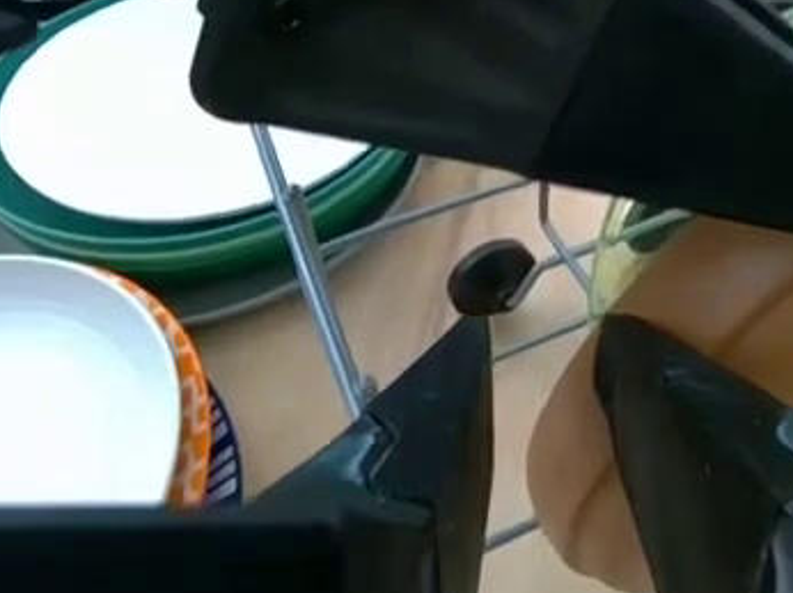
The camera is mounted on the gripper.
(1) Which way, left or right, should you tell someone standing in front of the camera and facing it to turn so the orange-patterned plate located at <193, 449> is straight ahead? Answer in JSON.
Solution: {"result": "right"}
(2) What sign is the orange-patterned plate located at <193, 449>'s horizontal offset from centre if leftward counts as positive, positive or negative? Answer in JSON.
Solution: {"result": "positive"}
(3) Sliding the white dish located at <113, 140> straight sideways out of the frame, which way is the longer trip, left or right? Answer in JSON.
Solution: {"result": "right"}
